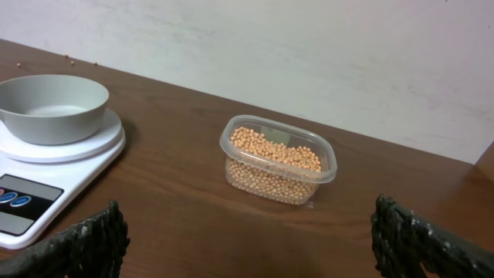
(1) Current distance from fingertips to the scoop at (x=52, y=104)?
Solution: The fingertips are 373 millimeters from the scoop at (x=52, y=104).
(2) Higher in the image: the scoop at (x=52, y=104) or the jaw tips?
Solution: The scoop at (x=52, y=104) is higher in the image.
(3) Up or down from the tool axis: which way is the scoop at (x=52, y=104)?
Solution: In the end effector's frame, pointing straight at the scoop at (x=52, y=104) requires the gripper to move down.
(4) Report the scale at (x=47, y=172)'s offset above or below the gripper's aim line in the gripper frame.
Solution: The up/down offset of the scale at (x=47, y=172) from the tool axis, in the gripper's own frame, is 78 millimeters down.
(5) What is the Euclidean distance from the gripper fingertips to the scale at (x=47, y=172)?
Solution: About 282 millimeters.
